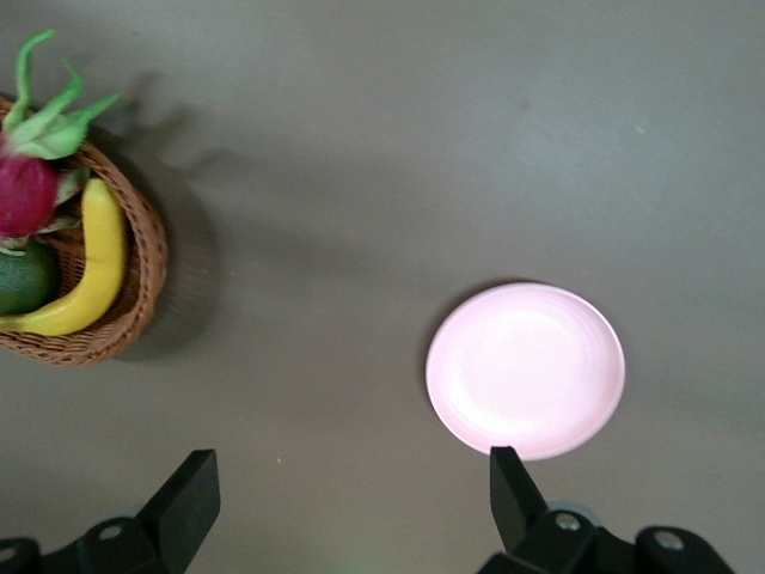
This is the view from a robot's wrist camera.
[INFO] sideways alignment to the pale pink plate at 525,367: 16 centimeters right
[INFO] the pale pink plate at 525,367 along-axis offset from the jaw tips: 31 centimeters
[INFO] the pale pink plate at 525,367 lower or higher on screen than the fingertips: higher
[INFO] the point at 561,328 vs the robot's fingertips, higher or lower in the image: higher
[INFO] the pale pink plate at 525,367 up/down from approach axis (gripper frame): 6 centimeters down
